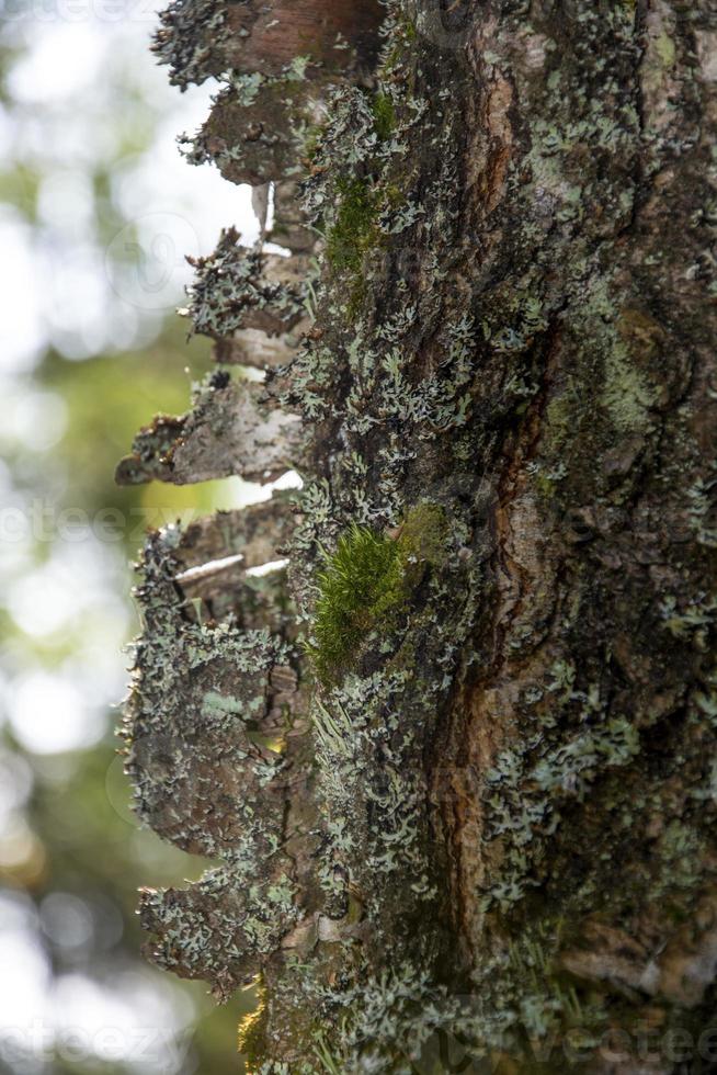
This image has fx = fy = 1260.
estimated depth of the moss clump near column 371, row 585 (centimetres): 32.7
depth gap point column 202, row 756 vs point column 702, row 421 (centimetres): 6.7
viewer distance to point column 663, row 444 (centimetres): 30.2
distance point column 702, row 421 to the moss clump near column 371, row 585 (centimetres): 9.2
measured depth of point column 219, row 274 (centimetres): 39.3
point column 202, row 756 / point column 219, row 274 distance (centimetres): 14.8
